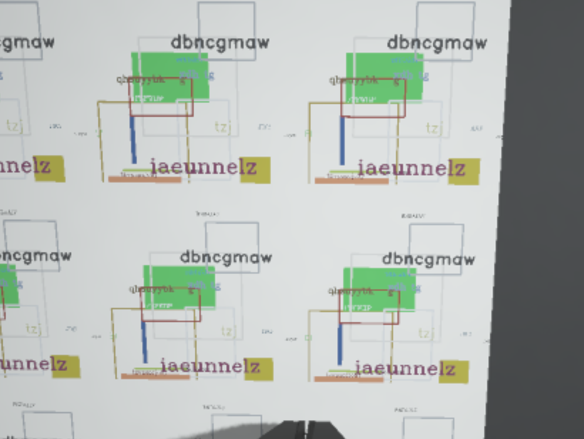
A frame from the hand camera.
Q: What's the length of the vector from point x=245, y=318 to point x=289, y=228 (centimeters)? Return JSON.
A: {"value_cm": 3.3}
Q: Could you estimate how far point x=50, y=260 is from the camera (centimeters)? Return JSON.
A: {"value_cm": 14.6}
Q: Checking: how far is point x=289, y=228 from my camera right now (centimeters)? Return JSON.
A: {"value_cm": 13.6}
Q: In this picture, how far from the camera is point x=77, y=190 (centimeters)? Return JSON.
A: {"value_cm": 14.4}
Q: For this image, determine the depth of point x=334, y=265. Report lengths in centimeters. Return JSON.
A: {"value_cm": 13.5}
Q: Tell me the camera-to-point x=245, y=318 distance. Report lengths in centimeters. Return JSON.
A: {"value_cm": 13.9}
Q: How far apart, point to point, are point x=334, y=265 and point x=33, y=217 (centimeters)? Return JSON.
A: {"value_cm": 9.9}
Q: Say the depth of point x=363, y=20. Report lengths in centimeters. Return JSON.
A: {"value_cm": 13.2}
